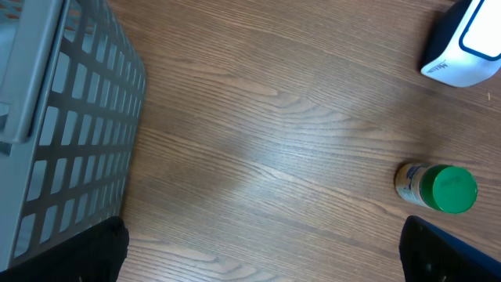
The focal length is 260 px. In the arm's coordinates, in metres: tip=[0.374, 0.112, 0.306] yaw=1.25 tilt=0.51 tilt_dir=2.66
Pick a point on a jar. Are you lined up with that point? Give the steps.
Jar: pixel (437, 186)
Going straight down, the gripper lands at: (233, 171)
Offset right in the picture ≈ 0.274 m
Offset up in the picture ≈ -0.014 m
Picture right, in the arm's axes = (cos(yaw), sin(yaw)) = (cos(1.25), sin(1.25)) = (0.315, 0.949)
Picture up, in the arm's axes = (-sin(yaw), cos(yaw)) = (-0.949, 0.315)
Move = offset right × picture right + offset up × picture up = 0.274 × (0.315, 0.949) + (-0.014) × (-0.949, 0.315) = (0.100, 0.256) m
New position = tip + move = (0.374, 0.112) + (0.100, 0.256) = (0.474, 0.368) m
Distance to move = √(0.100² + 0.256²) = 0.275 m
Lined up (within 0.02 m)? 0.275 ≥ 0.02, so no
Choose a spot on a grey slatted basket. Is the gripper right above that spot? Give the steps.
Grey slatted basket: pixel (73, 74)
Going straight down, the gripper lands at: (233, 171)
Offset right in the picture ≈ -0.115 m
Offset up in the picture ≈ 0.082 m
Picture right, in the arm's axes = (cos(yaw), sin(yaw)) = (cos(1.25), sin(1.25)) = (0.315, 0.949)
Picture up, in the arm's axes = (-sin(yaw), cos(yaw)) = (-0.949, 0.315)
Move = offset right × picture right + offset up × picture up = -0.115 × (0.315, 0.949) + 0.082 × (-0.949, 0.315) = (-0.114, -0.083) m
New position = tip + move = (0.374, 0.112) + (-0.114, -0.083) = (0.260, 0.029) m
Distance to move = √((-0.114)² + (-0.083)²) = 0.141 m
Lined up (within 0.02 m)? 0.141 ≥ 0.02, so no
